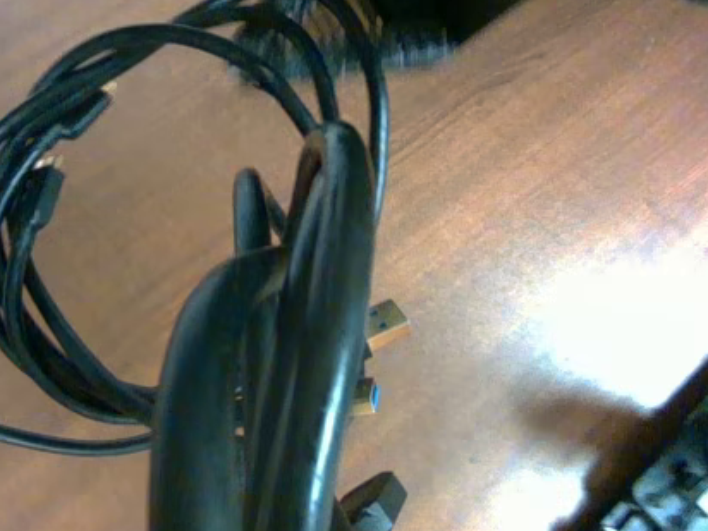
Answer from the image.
### Camera-to-point at 430,502 range? A rough figure will do. Reply in plain English.
The camera is 441 millimeters from the point at 430,502.

### Say the depth of the point at 423,81. A rough figure will do. Reply in plain English.
Close to 577 millimeters.

### Depth of the point at 604,404 from the viewer? A rough figure will do. Reply in plain English.
494 millimeters from the camera.

### The point at 695,471 is how far from the camera? A rough figure will do. Reply in plain English.
Somewhere near 457 millimeters.

